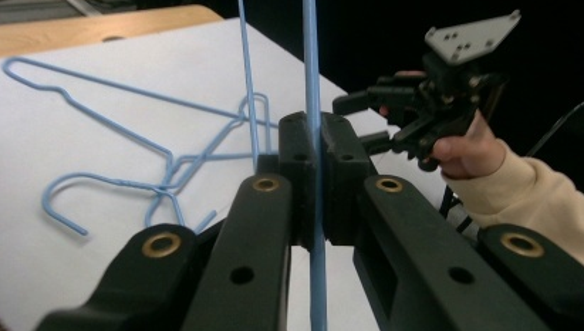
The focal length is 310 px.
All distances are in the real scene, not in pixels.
Distance of the spot at pixel (162, 111) relative to the spot at pixel (260, 235)? Roughly is fine. ~35 centimetres
If I'm looking through this camera, how far away is the spot at pixel (162, 111)? Roughly is fine. ~37 centimetres
What's the range from the camera to the spot at pixel (93, 70)? Roughly is fine. ~37 centimetres
